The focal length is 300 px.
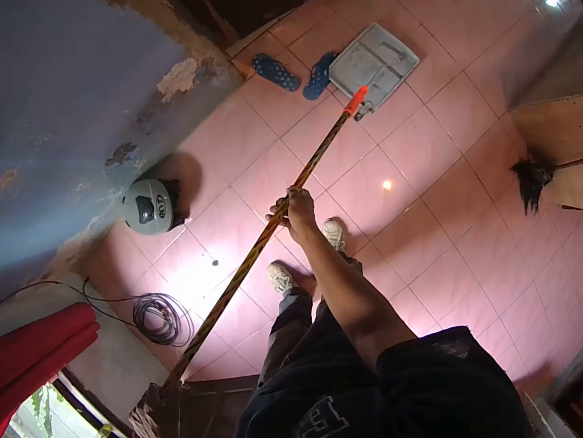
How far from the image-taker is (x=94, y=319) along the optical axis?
1113 millimetres

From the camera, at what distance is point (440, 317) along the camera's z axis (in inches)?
49.98

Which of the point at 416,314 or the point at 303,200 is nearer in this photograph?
the point at 303,200

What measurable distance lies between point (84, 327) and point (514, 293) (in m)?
2.21

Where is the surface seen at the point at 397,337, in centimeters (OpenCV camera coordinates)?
(14.2, 16.1, 35.6)

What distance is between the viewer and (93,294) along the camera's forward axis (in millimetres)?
1313

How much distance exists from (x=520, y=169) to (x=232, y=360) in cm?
175.3

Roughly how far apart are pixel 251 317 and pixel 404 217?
2.819ft

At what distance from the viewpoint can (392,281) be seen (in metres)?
1.26

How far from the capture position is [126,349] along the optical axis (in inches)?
50.55

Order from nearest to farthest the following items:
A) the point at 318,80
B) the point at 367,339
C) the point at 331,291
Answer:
the point at 367,339 < the point at 331,291 < the point at 318,80

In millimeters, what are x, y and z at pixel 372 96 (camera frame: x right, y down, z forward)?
(338, -510, 1124)

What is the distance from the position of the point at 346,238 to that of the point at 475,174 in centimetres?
69.3

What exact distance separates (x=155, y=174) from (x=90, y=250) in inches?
24.42

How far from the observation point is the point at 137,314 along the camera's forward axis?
4.529 ft

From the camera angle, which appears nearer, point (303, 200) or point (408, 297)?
point (303, 200)

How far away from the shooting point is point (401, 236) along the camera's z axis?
125.8 centimetres

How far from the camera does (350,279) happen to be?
45.3 centimetres

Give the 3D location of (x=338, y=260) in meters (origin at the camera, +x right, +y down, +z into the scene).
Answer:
(0.079, 0.070, 0.484)

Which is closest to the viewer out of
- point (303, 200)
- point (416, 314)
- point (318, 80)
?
point (303, 200)

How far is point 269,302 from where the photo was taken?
1347 millimetres

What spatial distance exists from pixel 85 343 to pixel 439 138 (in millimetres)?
1891
